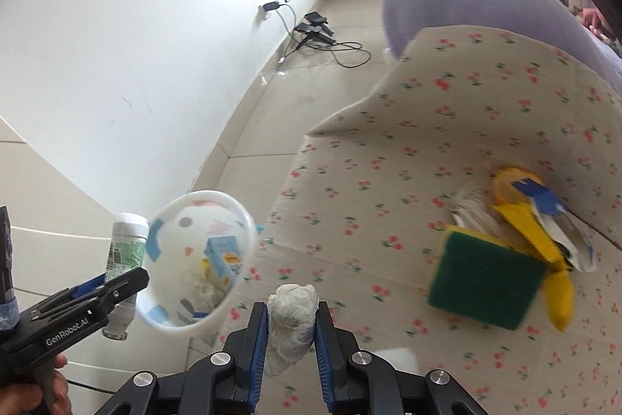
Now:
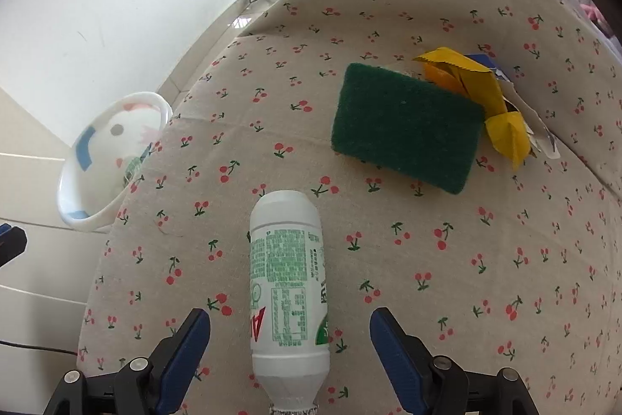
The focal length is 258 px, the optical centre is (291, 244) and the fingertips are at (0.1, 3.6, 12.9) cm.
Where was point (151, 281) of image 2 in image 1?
[269, 405]
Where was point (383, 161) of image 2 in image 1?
[467, 314]
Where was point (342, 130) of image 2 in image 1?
[439, 295]
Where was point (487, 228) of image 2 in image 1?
[532, 344]
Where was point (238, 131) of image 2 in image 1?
[337, 270]
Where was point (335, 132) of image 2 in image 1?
[432, 294]
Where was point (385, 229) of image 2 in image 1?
[460, 359]
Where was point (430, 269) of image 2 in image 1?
[488, 384]
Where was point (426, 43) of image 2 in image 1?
[493, 157]
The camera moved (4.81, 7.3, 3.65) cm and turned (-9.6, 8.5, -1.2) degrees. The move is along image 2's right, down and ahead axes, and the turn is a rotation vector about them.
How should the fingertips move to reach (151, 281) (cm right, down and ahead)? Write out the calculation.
Match in image 1: (269, 405)
Lens distortion: too large to triangulate
Depth ≈ 16.2 cm
Right of the camera ≈ -9.9 cm
Down from the camera ≈ 2.6 cm
From the fingertips = (right, down, depth) - fingertips = (-9.9, 2.6, 16.2) - (0.1, 3.6, 12.9) = (-10.0, -1.0, 3.3) cm
Is that point where the fingertips would close? no
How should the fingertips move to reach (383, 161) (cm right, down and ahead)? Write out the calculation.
Match in image 1: (467, 314)
Lens distortion: too large to triangulate
Depth ≈ 13.7 cm
Right of the camera ≈ 5.3 cm
Down from the camera ≈ -4.8 cm
From the fingertips = (right, down, depth) - fingertips = (5.3, -4.8, 13.7) - (0.1, 3.6, 12.9) = (5.2, -8.4, 0.8) cm
Is that point where the fingertips would close? no
